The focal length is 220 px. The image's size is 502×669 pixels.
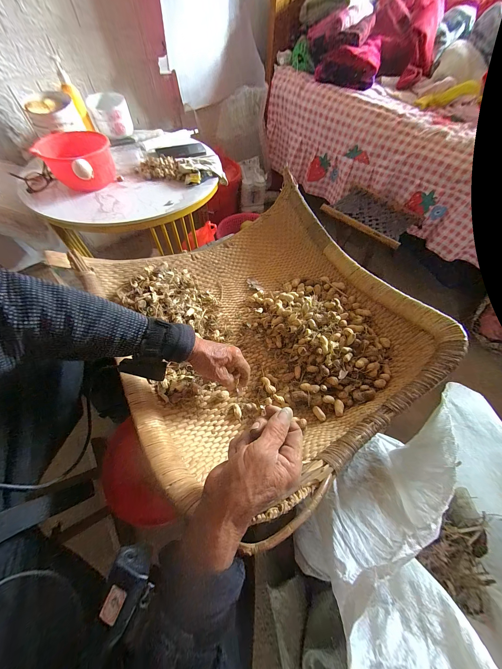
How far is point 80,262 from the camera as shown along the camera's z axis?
52.5 centimetres

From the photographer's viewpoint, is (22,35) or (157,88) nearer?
(22,35)

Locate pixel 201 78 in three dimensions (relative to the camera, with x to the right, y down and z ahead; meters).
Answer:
(-0.207, -1.076, 0.920)

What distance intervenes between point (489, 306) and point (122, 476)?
1.450 metres

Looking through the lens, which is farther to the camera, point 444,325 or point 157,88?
point 157,88

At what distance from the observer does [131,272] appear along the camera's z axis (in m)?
0.583

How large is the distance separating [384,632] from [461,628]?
68mm

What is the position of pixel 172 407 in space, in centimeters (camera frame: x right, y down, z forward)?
(-14.9, 13.9, 41.6)

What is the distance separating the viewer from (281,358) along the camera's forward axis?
51.0 cm

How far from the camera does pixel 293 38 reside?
0.959 meters

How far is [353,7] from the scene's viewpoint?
873 mm

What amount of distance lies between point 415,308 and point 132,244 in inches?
49.35

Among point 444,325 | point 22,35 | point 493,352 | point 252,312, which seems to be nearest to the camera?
point 444,325

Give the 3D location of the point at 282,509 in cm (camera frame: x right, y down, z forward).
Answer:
(3.7, 20.2, 25.3)

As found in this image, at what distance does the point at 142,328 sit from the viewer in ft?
1.068

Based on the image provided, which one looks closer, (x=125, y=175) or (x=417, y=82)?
(x=125, y=175)

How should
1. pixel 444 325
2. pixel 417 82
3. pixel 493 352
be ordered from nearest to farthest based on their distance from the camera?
pixel 444 325
pixel 493 352
pixel 417 82

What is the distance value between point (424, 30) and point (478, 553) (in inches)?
76.23

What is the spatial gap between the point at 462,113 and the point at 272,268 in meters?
1.032

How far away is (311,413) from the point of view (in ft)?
1.457

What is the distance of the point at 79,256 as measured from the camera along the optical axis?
528mm

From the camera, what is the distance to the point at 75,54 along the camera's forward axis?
2.328ft

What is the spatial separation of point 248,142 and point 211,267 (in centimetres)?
97.9
